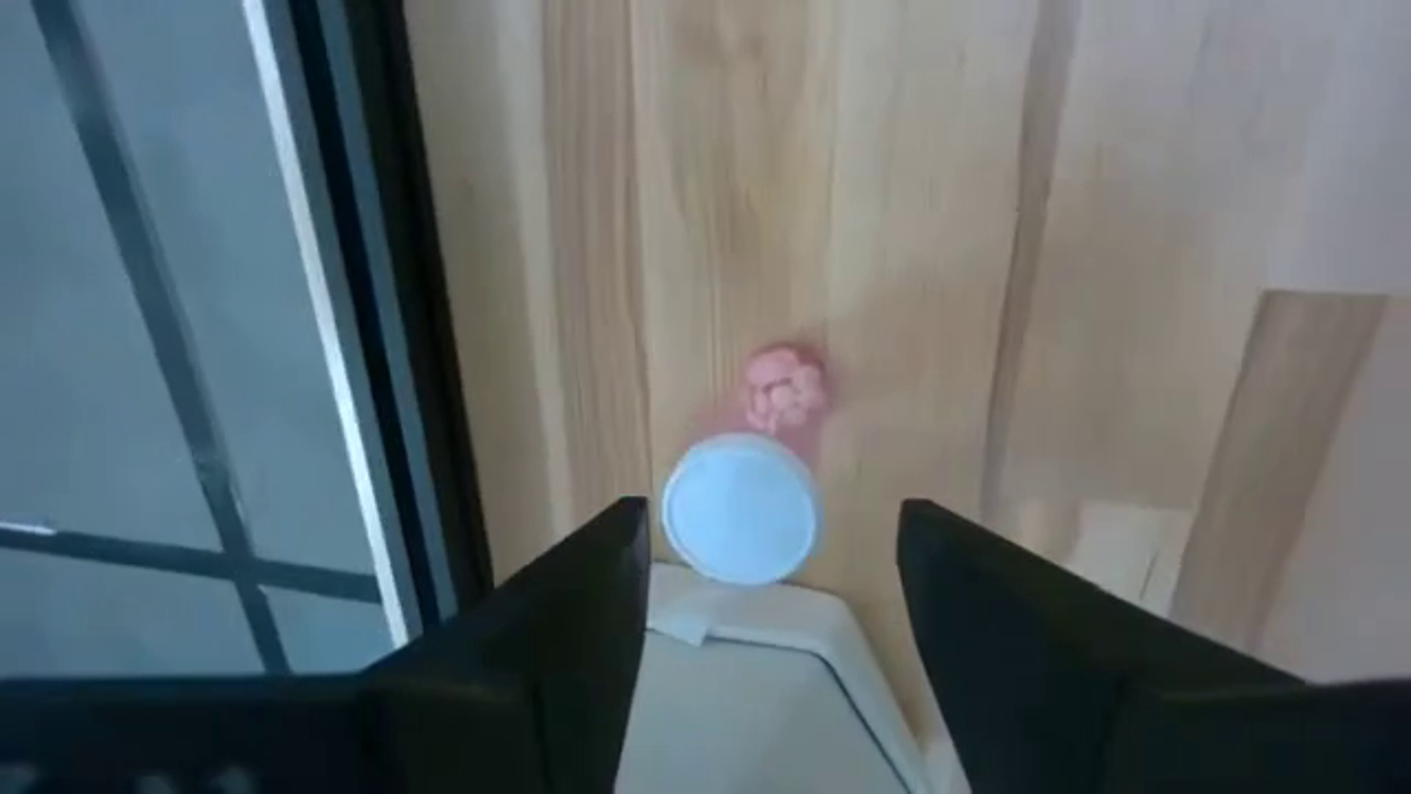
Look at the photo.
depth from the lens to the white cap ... 4.3 in
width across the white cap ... 0.9 in
